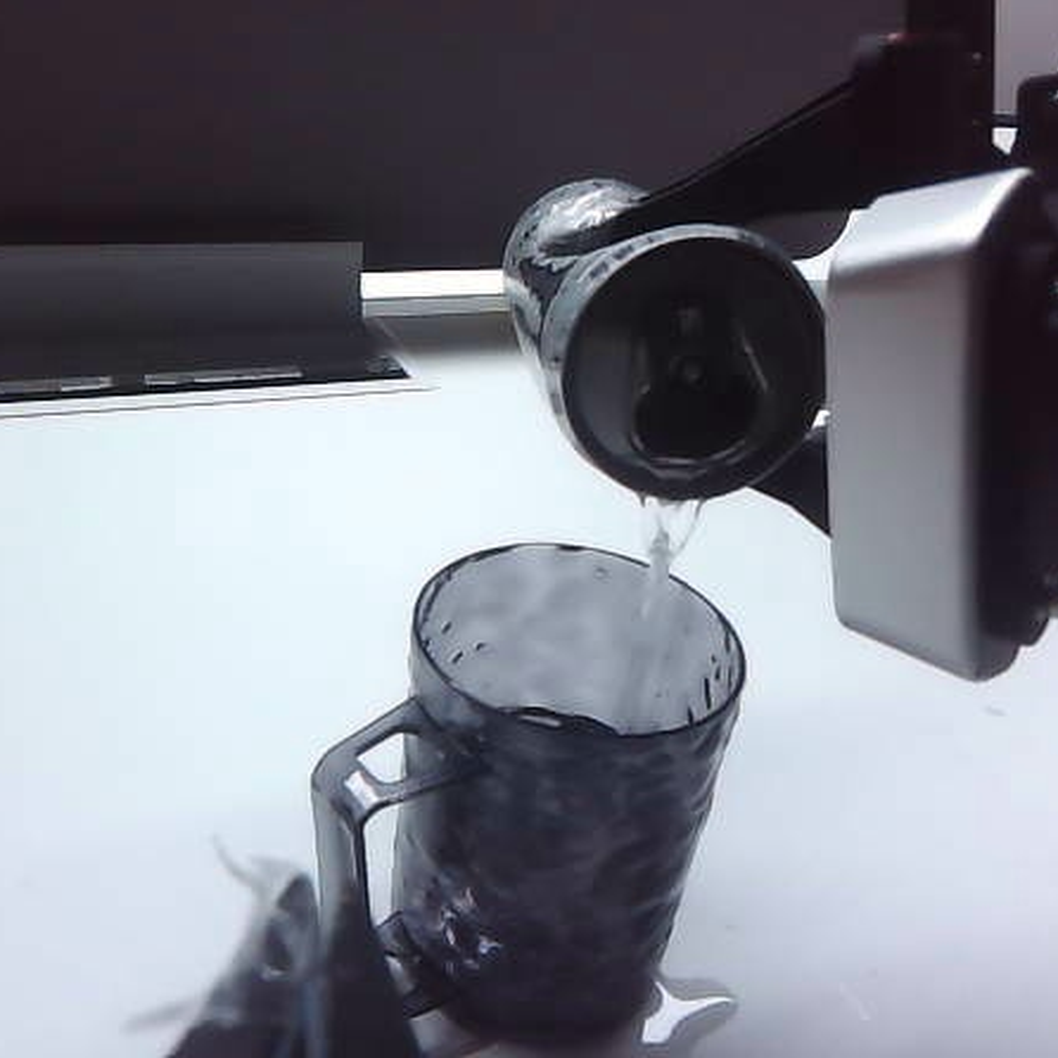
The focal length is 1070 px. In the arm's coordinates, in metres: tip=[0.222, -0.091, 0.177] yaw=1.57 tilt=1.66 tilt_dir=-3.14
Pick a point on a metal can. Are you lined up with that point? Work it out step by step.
Metal can: at (670, 357)
Going straight down, the gripper lands: below the image
Error right in the image ≈ 0.056 m
Error up in the image ≈ 0.134 m
Image right, in the arm's axes = (cos(yaw), sin(yaw)) = (cos(1.57), sin(1.57)) = (0.001, 1.000)
Image up, in the arm's axes = (-sin(yaw), cos(yaw)) = (-1.000, 0.001)
Move = error right × image right + error up × image up = 0.056 × (0.001, 1.000) + 0.134 × (-1.000, 0.001) = (-0.134, 0.056) m
New position = tip + move = (0.222, -0.091) + (-0.134, 0.056) = (0.088, -0.035) m
Length of the move = √((-0.134)² + 0.056²) = 0.145 m
Lined up (within 0.02 m)? 0.145 ≥ 0.02, so no
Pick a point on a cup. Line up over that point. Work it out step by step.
Cup: at (570, 800)
Going straight down, the gripper lands: below the image
Error right in the image ≈ 0.041 m
Error up in the image ≈ 0.107 m
Image right, in the arm's axes = (cos(yaw), sin(yaw)) = (cos(1.57), sin(1.57)) = (0.001, 1.000)
Image up, in the arm's axes = (-sin(yaw), cos(yaw)) = (-1.000, 0.001)
Move = error right × image right + error up × image up = 0.041 × (0.001, 1.000) + 0.107 × (-1.000, 0.001) = (-0.107, 0.041) m
New position = tip + move = (0.222, -0.091) + (-0.107, 0.041) = (0.115, -0.050) m
Length of the move = √((-0.107)² + 0.041²) = 0.115 m
Lined up before the move (within 0.02 m)? 0.115 ≥ 0.02, so no
